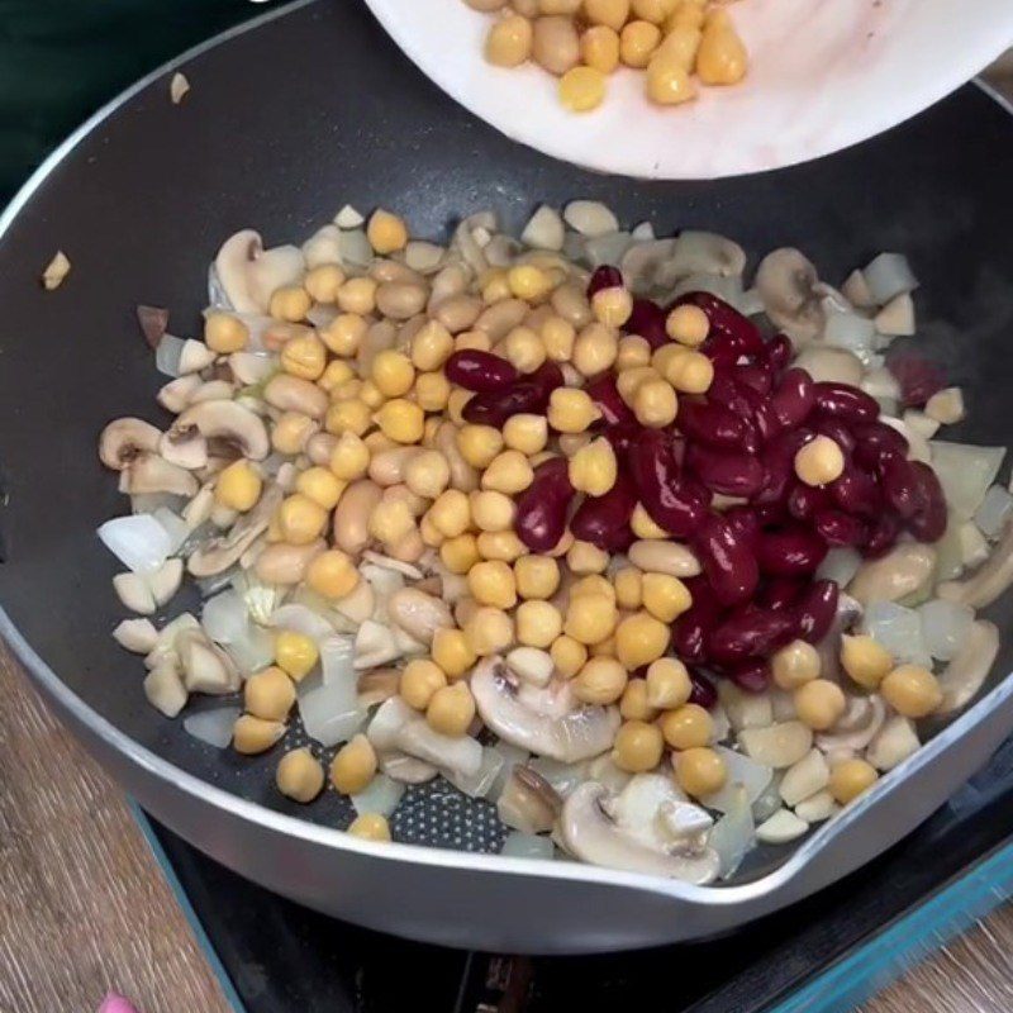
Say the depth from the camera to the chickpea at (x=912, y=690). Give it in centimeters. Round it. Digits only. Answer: 41
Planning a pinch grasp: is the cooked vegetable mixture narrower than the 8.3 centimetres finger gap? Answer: no
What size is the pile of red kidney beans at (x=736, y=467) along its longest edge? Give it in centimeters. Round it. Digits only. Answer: 11
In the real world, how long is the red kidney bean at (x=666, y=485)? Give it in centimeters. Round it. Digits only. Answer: 2
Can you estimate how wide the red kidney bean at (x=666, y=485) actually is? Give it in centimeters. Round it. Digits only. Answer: 1
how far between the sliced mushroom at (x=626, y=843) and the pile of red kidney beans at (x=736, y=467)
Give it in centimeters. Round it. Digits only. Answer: 9
